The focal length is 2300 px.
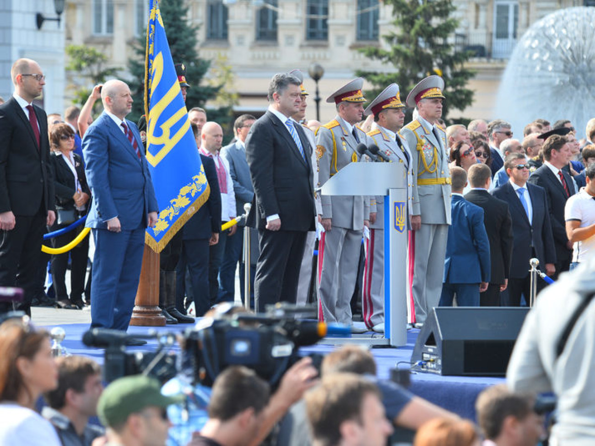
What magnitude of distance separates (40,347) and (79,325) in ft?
32.0

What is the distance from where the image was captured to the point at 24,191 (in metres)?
16.6

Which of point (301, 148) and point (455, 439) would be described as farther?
point (301, 148)

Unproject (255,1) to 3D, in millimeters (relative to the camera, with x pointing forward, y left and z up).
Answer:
(75125, 1383, 7251)

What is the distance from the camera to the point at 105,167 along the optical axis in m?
16.3

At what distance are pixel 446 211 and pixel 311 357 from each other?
9.58 metres

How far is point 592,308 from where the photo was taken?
27.3ft

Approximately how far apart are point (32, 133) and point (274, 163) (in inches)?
71.1

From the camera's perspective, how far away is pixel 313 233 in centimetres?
1789

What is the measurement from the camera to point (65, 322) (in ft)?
65.0

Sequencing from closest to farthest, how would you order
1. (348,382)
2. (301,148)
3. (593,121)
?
(348,382) → (301,148) → (593,121)

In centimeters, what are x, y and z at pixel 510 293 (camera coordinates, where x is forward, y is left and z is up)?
(2191, -203, -67)

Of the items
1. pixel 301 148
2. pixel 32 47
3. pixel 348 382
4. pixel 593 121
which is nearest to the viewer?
pixel 348 382

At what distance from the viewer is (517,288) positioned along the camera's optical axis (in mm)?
21984

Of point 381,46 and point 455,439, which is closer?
point 455,439

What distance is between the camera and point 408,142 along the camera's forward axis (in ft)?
64.3

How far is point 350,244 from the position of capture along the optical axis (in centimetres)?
1845

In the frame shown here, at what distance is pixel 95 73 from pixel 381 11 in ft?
33.4

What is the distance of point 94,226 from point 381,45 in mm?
63623

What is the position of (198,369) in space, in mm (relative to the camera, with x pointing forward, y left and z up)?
(9633, 413, -615)

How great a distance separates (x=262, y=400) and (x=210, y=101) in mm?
67589

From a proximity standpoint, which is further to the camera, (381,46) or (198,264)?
(381,46)

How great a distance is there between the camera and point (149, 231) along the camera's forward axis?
18.8 metres
